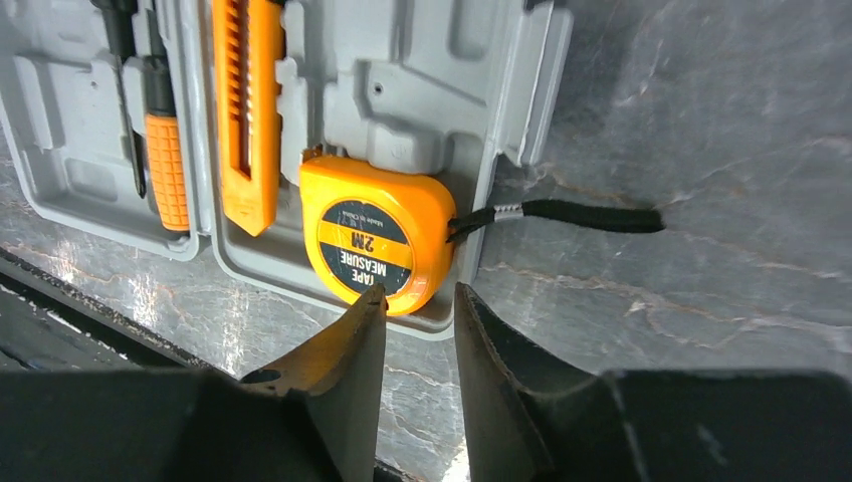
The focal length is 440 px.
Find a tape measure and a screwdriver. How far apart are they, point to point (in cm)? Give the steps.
Tape measure: pixel (377, 213), depth: about 15.5 cm
Screwdriver: pixel (120, 27), depth: about 18.4 cm
Difference across the image: about 14.0 cm
Depth difference = 18.4 - 15.5 = 2.9 cm
Straight-line distance = sqrt(difference across the image^2 + depth difference^2) = sqrt(14.0^2 + 2.9^2) = 14.3 cm
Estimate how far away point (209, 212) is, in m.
0.19
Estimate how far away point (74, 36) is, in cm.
20.6
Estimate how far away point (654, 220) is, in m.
0.15
